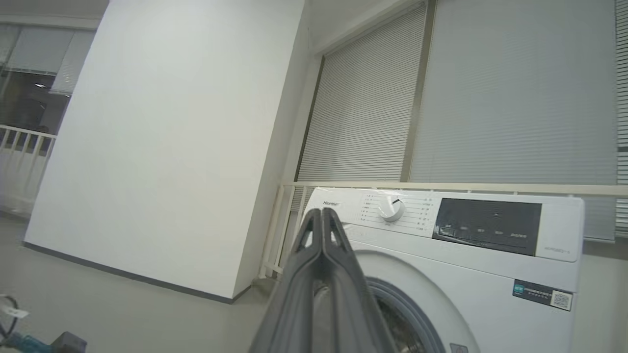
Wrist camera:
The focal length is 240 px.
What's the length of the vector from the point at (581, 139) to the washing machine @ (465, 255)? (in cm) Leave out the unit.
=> 84.2
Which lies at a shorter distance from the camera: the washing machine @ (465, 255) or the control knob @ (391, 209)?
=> washing machine
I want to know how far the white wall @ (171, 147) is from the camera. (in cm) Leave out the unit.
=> 173.2
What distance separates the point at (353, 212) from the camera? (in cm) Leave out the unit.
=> 57.0
